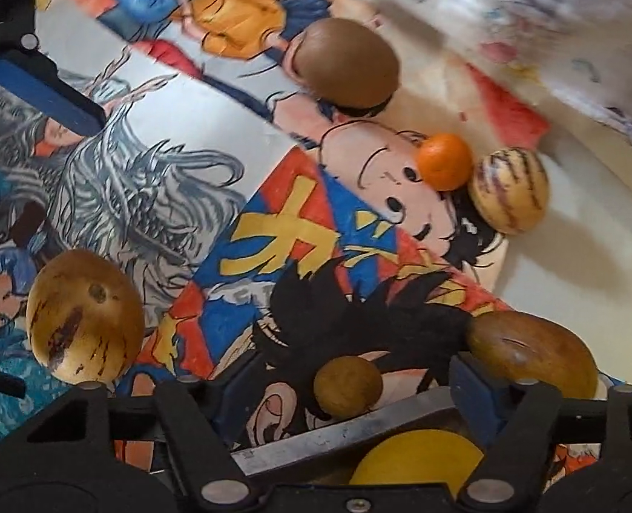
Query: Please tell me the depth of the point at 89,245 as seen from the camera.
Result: I'd say 0.188 meters.
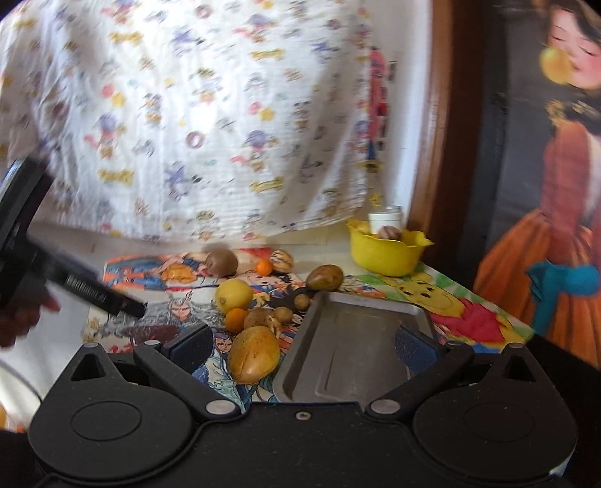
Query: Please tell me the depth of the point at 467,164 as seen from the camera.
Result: I'd say 0.733 meters.
